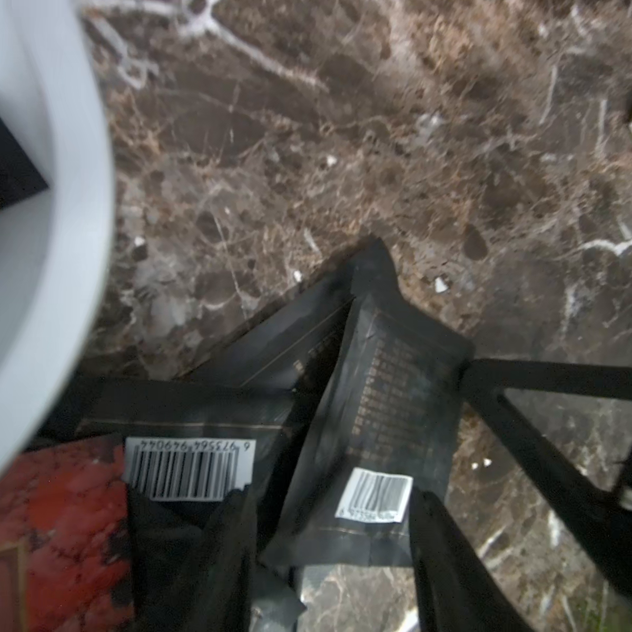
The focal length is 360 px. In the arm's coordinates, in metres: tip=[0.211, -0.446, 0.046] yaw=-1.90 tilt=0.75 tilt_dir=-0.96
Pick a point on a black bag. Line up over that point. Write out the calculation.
Black bag: pixel (379, 444)
Where the gripper would land: (309, 482)
Gap right in the picture ≈ 0.027 m
Gap up in the picture ≈ 0.007 m
Picture right, in the arm's axes = (cos(yaw), sin(yaw)) = (cos(-1.90), sin(-1.90)) = (-0.323, -0.946)
Picture up, in the arm's axes = (-sin(yaw), cos(yaw)) = (0.946, -0.323)
Move = gap right × picture right + gap up × picture up = 0.027 × (-0.323, -0.946) + 0.007 × (0.946, -0.323) = (-0.002, -0.028) m
Target = tip + move = (0.211, -0.446) + (-0.002, -0.028) = (0.209, -0.474) m
Distance to move = √((-0.002)² + (-0.028)²) = 0.028 m
Already lined up (within 0.02 m)? 0.028 ≥ 0.02, so no
